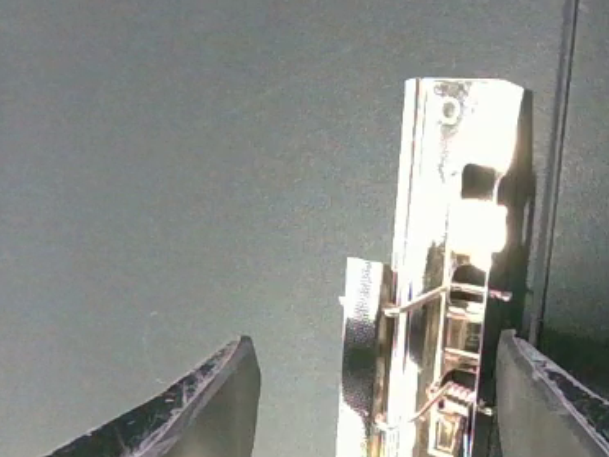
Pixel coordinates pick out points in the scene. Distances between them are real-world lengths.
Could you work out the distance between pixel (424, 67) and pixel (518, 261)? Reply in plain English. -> It's about 0.047 meters.
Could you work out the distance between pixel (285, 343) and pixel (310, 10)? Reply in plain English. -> It's about 0.082 meters.
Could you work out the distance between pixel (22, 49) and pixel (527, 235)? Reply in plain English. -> It's about 0.176 meters.
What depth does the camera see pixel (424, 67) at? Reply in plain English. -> Around 0.154 meters.
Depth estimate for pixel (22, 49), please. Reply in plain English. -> It's about 0.239 meters away.
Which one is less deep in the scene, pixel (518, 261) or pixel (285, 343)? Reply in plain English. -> Pretty sure it's pixel (518, 261).
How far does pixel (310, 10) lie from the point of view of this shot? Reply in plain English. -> It's about 0.171 meters away.
